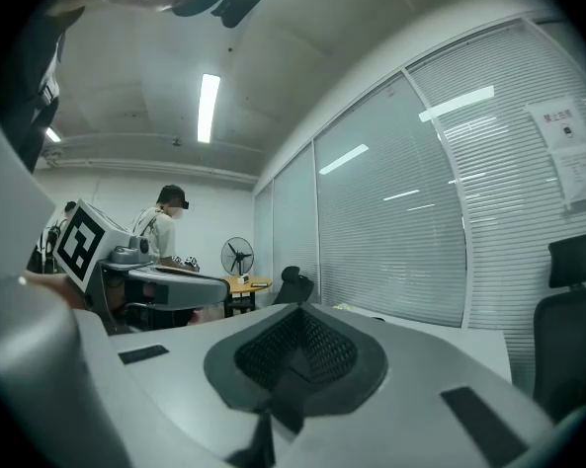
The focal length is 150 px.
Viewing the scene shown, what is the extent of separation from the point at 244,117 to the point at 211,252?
271.8 cm

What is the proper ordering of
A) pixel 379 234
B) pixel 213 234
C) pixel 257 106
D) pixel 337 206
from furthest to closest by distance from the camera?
pixel 213 234
pixel 257 106
pixel 337 206
pixel 379 234

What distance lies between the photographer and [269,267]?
2.441m

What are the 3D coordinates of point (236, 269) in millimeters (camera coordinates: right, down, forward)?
(-1108, 692, 2821)

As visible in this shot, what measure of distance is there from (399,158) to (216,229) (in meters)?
3.262

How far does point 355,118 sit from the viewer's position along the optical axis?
3.273ft

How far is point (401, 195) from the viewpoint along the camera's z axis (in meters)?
0.735

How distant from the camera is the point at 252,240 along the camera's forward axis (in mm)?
3357

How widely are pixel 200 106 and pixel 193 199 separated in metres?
1.965

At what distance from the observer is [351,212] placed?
1.070m

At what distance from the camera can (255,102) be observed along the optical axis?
1.989m

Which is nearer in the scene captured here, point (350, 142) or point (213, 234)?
point (350, 142)

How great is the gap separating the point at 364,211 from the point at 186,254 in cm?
316.8

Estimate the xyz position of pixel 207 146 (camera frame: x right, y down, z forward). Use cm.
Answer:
(-165.6, -165.2, 238.7)

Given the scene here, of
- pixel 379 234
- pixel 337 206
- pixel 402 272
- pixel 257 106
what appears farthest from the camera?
pixel 257 106

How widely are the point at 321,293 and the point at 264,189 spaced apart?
226.8 centimetres

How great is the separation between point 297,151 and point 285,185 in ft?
1.668

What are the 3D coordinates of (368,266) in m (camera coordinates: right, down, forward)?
(0.505, 0.220, 0.930)

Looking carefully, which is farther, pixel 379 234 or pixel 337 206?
pixel 337 206

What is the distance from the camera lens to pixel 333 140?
1.233 meters

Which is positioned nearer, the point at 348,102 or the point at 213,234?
the point at 348,102

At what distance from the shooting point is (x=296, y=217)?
5.707ft

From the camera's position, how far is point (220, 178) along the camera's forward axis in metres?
2.847
